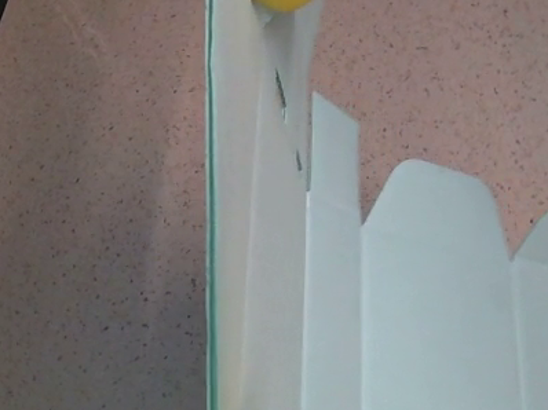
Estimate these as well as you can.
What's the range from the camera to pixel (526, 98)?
Looks like 39.9 centimetres.
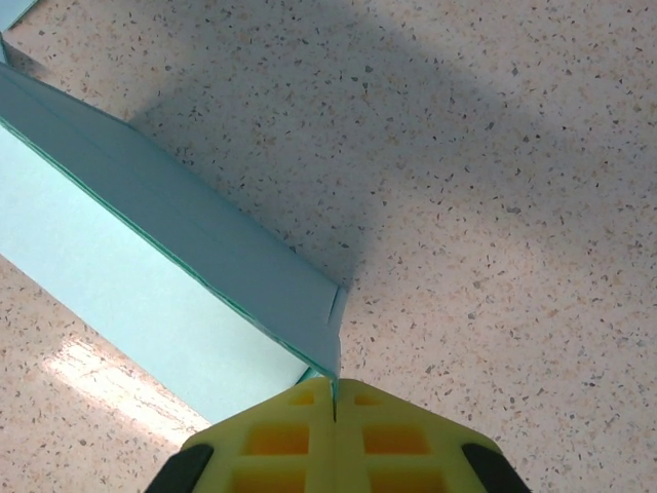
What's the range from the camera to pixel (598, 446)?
Looks like 21.5 centimetres.
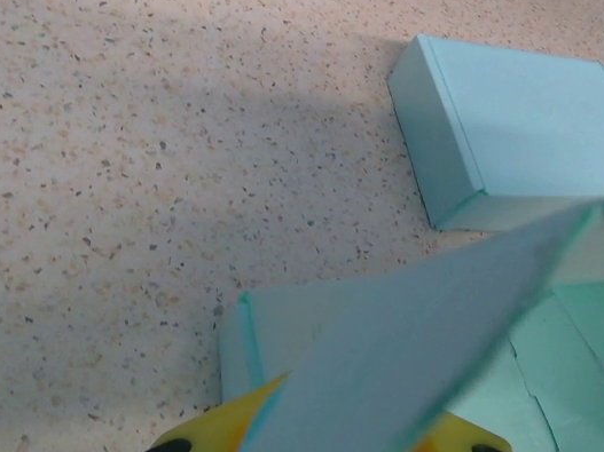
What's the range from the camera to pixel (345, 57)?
Looks like 27.9 centimetres.
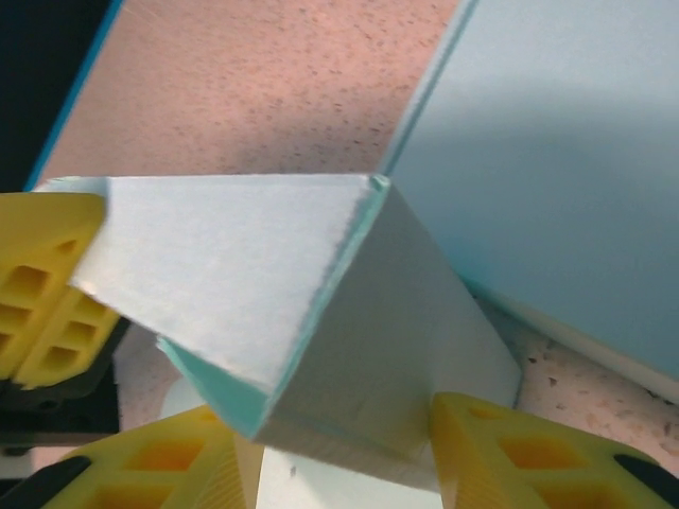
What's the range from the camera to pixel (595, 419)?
Looks like 12.1 centimetres.
